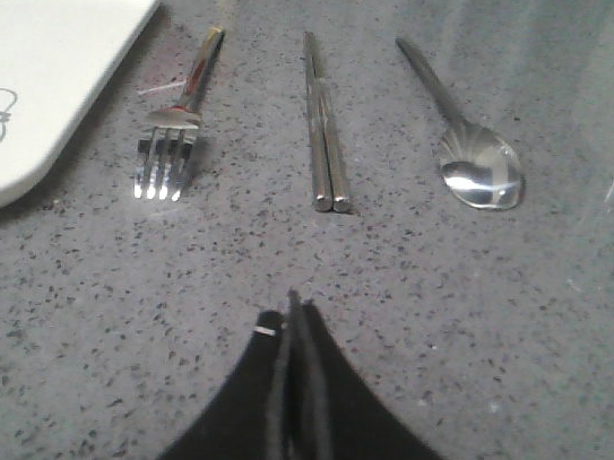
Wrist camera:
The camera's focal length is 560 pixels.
In the picture, do the jaws of the gripper sit to the left or to the right of the plate at (25, 42)?
Answer: Right
Going sideways, which direction moves the gripper away from the metal utensil at (482, 173): right or left?
Answer: Left
Which vertical direction in image space decreases the gripper's distance from the plate at (25, 42)?
Answer: Up
Down or up: in the picture, where is the plate at (25, 42) compared with the metal utensil at (482, 173)?
Answer: Up
